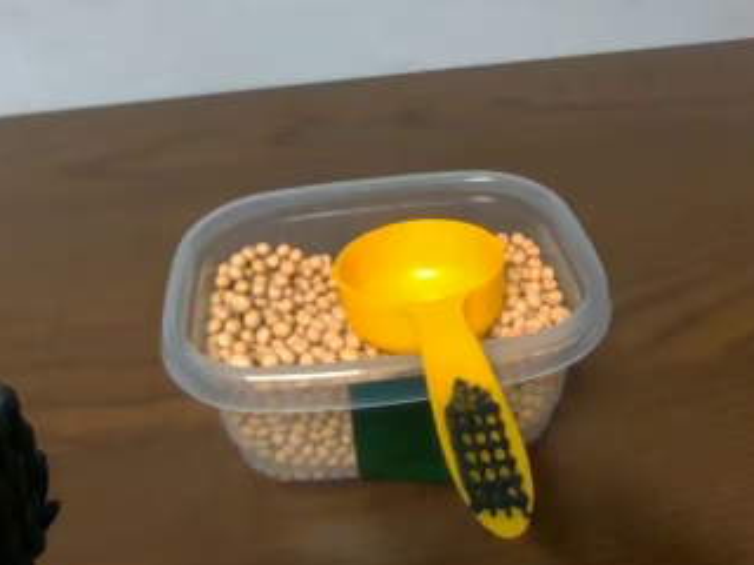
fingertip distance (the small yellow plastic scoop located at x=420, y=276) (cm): 21.2
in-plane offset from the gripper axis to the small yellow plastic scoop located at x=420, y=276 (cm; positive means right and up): 0.7, -8.7
